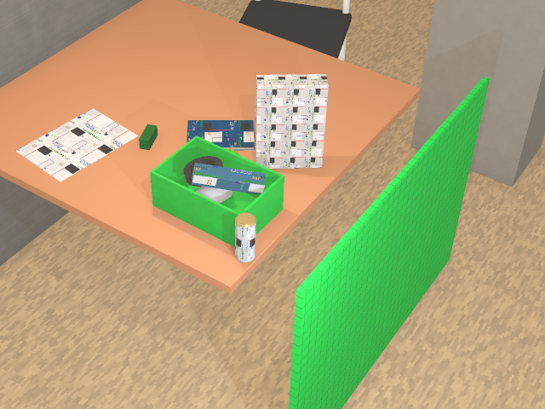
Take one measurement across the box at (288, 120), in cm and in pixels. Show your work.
Physical size ≈ 19.4 cm
Edge pixels: (255, 120), (324, 121)
Size in pixels = sqrt((324 - 255)^2 + (121 - 120)^2) = 69 px
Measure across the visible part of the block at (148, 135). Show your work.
Physical size ≈ 8.0 cm
Edge pixels: (142, 148), (154, 125)
Size in pixels = sqrt((154 - 142)^2 + (148 - 125)^2) = 26 px
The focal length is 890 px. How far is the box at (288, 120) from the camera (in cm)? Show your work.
Distance from the camera = focal length * physical size / size in pixels = 890 * 19.4 / 69 = 250.2 cm
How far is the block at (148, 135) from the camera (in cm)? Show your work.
Distance from the camera = focal length * physical size / size in pixels = 890 * 8.0 / 26 = 273.8 cm
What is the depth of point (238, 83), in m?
2.929
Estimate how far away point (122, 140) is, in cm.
268.6
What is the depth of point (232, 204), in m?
2.475
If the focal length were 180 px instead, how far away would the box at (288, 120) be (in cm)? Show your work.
Distance from the camera = focal length * physical size / size in pixels = 180 * 19.4 / 69 = 50.6 cm
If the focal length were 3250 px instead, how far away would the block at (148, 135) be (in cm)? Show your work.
Distance from the camera = focal length * physical size / size in pixels = 3250 * 8.0 / 26 = 1000.0 cm
